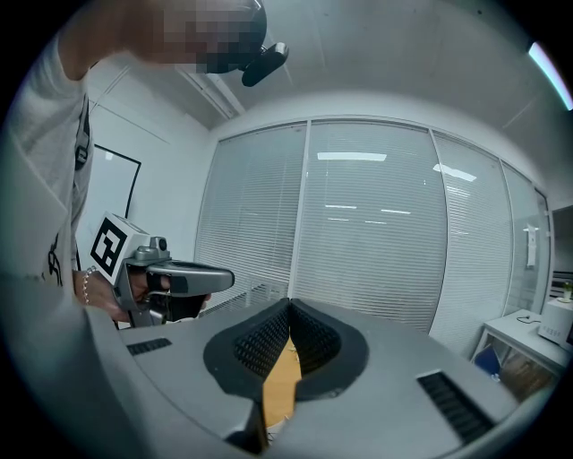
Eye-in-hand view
Q1. distance from the spot at pixel column 303, row 204 to the spot at pixel column 319, row 147?
[A] 16.1 centimetres
[B] 54.5 centimetres
[C] 29.6 centimetres
[D] 100.3 centimetres
A1. B

Q2. what depth is the spot at pixel column 232, row 243 at
[A] 49.3 centimetres
[B] 75.7 centimetres
[C] 32.1 centimetres
[D] 116.3 centimetres
A2. D

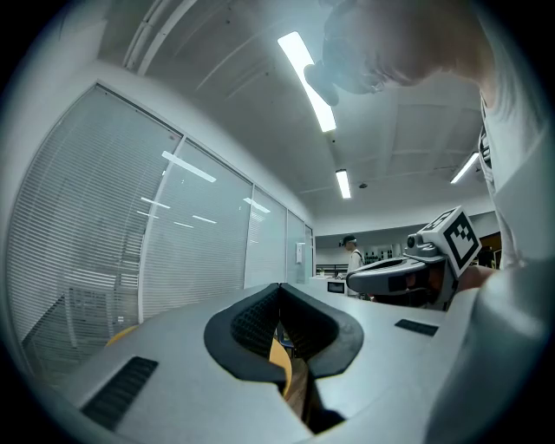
Q3. distance from the spot at pixel column 302, row 112 to the spot at pixel column 196, row 222?
[A] 643.2 centimetres
[B] 246.6 centimetres
[C] 152.7 centimetres
[D] 398.2 centimetres
A3. B

Q4. what depth is the spot at pixel column 342, row 201 at
[A] 424.1 centimetres
[B] 1828.8 centimetres
[C] 880.7 centimetres
A4. A

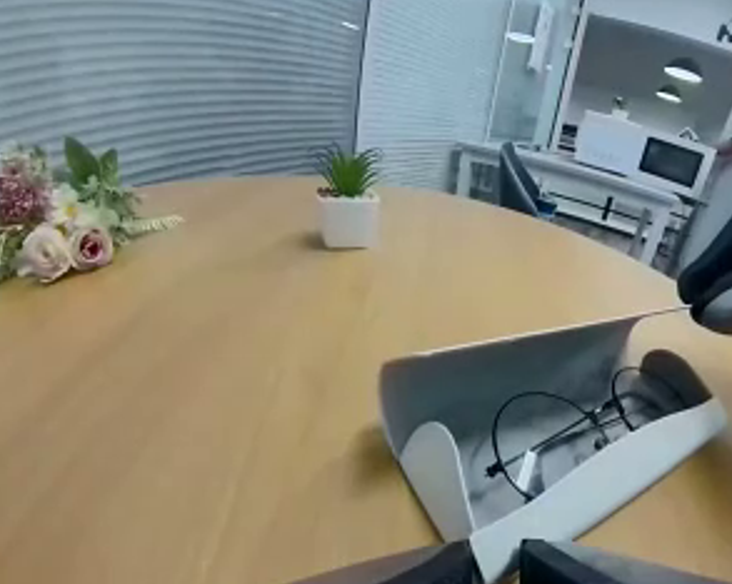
Q5. distance from the spot at pixel column 610, row 51 to the spot at pixel column 660, row 153?
[A] 151.0 centimetres
[B] 226.1 centimetres
[C] 338.5 centimetres
A5. C

Q6. what depth is the spot at pixel column 580, row 218 at
[A] 675.5 centimetres
[B] 344.2 centimetres
A6. B

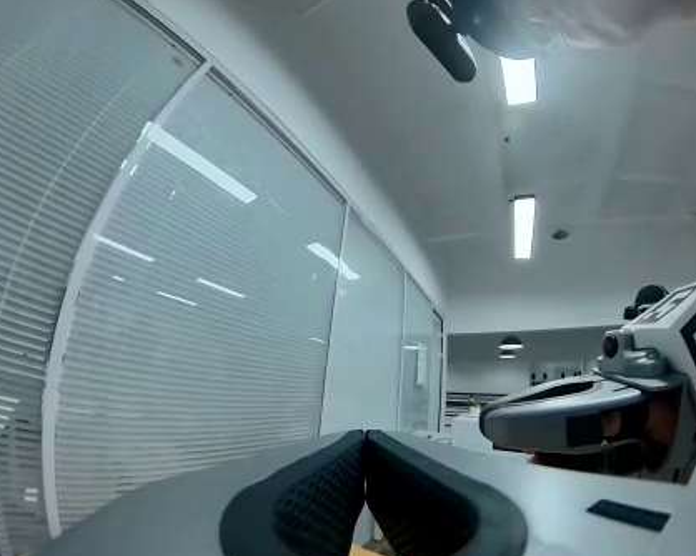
Q7. distance from the spot at pixel column 377, row 400 to the spot at pixel column 232, row 328?
[A] 128.5 centimetres
[B] 87.7 centimetres
A7. A

Q8. what depth is the spot at pixel column 167, row 363 at
[A] 66.6 centimetres
[B] 123.6 centimetres
A8. A

